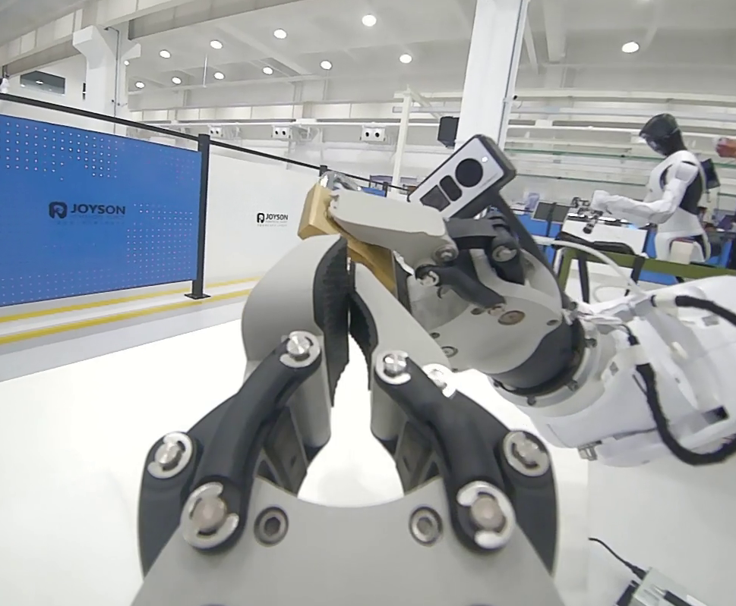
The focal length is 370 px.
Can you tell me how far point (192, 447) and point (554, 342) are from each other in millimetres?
199

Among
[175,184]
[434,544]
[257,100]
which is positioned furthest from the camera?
[257,100]

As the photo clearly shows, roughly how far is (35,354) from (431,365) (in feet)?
6.49

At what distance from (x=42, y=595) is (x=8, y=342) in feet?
6.03

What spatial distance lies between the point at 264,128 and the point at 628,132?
6.34 m

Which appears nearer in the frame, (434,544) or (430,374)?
(434,544)

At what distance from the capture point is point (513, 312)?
0.624 feet

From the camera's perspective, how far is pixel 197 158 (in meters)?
2.01

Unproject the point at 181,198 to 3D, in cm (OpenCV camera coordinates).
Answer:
(-107.4, -59.9, 200.3)

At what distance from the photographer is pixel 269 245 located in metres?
2.73

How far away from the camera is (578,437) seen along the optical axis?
258 millimetres

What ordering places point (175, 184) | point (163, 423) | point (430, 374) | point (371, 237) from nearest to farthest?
point (430, 374), point (371, 237), point (163, 423), point (175, 184)

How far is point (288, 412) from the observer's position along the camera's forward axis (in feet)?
0.30

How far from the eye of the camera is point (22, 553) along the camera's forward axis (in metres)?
0.23

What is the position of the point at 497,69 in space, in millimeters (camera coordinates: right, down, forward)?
(1204, -2150, 3135)

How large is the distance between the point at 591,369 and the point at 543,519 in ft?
0.64

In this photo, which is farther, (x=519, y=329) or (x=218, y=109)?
(x=218, y=109)

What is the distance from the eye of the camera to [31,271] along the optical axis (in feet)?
5.04

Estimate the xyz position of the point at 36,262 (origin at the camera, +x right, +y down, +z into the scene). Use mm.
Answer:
(-1500, -179, 1540)

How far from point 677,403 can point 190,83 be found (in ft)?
28.22

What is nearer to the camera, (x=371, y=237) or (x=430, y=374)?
(x=430, y=374)

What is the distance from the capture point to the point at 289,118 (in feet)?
21.82

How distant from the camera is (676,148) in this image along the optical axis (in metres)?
1.88
